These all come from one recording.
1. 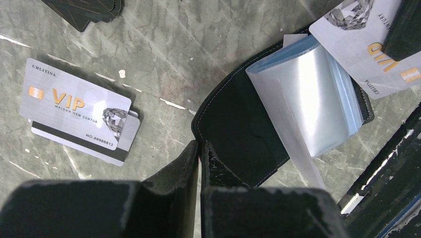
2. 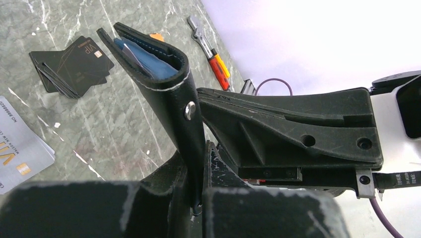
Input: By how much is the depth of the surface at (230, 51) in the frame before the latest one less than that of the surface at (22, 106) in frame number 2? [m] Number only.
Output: 0.068
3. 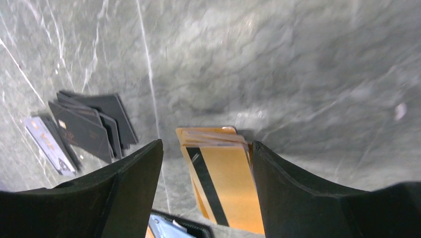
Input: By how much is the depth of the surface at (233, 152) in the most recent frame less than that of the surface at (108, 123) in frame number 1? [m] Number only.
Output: 0.037
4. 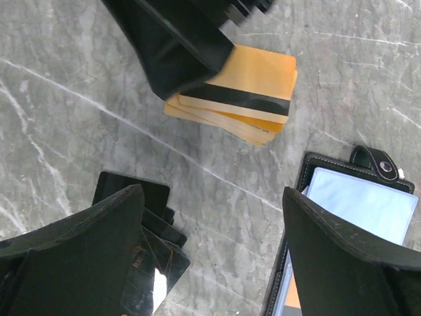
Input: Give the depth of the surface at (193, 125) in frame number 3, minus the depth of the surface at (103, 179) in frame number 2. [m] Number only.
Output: -0.130
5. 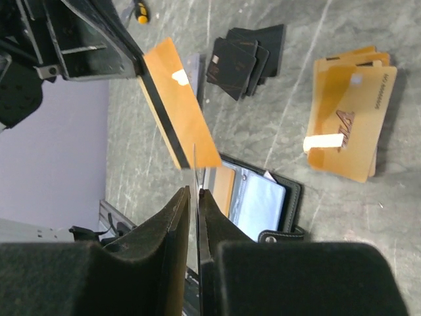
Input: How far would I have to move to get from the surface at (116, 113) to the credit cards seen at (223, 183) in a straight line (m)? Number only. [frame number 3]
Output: 0.121
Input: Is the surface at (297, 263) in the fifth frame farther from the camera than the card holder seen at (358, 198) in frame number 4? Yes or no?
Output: No
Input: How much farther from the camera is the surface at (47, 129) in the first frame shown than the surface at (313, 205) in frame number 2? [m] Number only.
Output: 0.159
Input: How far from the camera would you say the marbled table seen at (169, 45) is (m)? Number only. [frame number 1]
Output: 0.174
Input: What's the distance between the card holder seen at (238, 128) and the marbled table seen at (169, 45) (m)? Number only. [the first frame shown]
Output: 0.092
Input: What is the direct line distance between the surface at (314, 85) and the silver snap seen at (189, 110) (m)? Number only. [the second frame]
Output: 0.808
